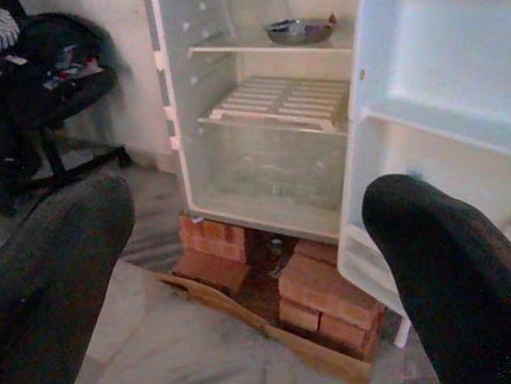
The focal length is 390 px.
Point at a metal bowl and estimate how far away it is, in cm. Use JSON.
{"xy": [300, 32], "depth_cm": 78.3}
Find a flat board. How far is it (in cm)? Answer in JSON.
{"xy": [244, 312], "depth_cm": 95.8}
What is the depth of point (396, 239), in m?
0.091
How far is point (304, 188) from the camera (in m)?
0.959
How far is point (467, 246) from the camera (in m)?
0.069
